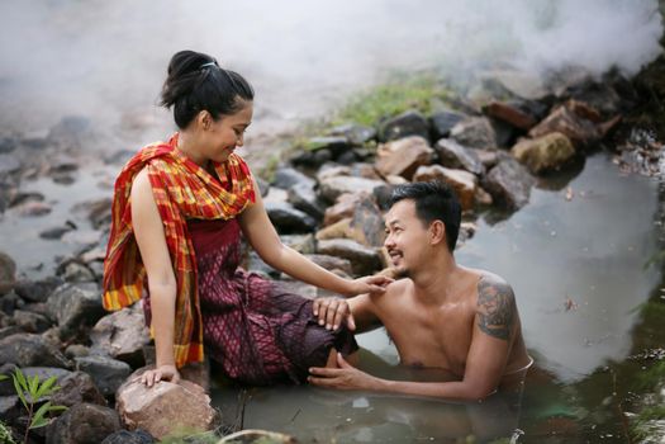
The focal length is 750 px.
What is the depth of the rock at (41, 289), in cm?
531.6
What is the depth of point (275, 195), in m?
6.551
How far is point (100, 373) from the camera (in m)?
4.004
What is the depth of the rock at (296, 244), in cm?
558.6
